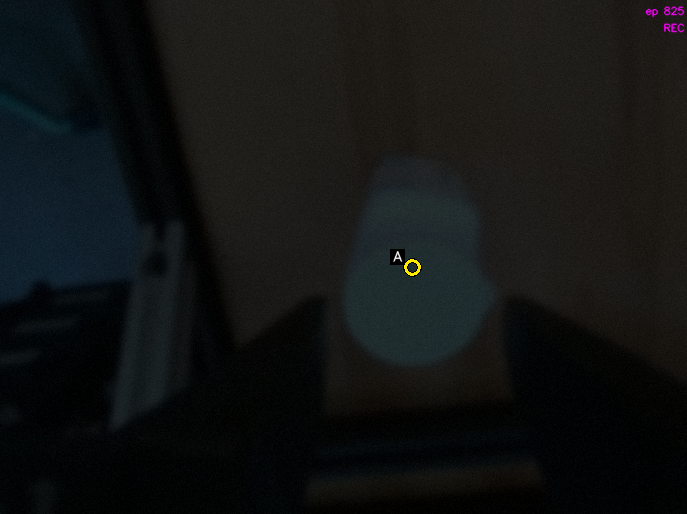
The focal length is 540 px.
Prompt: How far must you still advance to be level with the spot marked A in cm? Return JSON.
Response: {"estimate_cm": 3}

